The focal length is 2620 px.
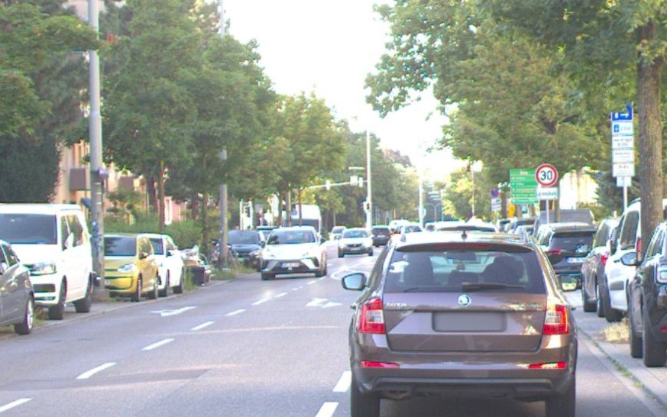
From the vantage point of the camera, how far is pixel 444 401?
19.7 metres

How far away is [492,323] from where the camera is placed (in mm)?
18840

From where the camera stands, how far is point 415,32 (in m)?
77.5

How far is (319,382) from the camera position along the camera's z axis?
24.7 metres

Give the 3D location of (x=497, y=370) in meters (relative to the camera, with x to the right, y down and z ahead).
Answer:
(1.17, 1.16, 18.71)

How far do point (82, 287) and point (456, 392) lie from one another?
2726cm

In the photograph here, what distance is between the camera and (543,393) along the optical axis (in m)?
18.8

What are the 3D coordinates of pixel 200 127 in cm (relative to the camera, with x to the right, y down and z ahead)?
(-392, -237, 7790)

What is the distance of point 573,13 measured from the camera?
111ft

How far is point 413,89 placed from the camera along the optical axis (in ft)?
260

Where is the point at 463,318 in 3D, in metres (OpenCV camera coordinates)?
(0.93, 0.79, 18.80)

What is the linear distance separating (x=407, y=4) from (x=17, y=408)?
5690cm

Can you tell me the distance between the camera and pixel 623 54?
108ft

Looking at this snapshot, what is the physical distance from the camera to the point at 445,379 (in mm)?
18758
